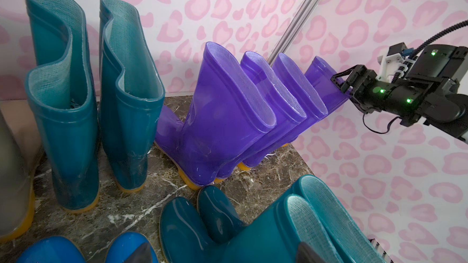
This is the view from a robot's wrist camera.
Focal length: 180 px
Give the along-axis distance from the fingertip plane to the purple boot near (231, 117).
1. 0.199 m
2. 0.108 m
1.
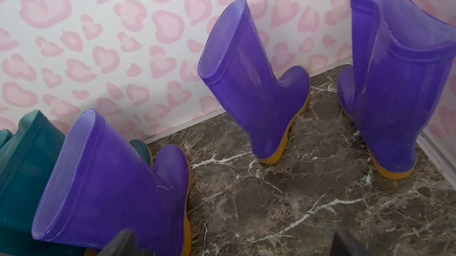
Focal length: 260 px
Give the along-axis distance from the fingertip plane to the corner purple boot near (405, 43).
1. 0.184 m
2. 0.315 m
1.
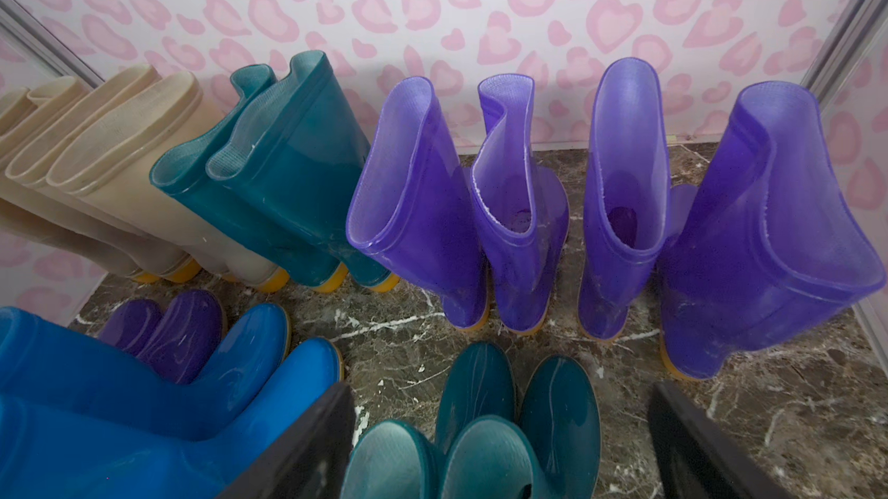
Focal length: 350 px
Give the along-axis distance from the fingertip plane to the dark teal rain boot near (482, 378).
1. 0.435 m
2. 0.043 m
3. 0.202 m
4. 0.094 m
3.
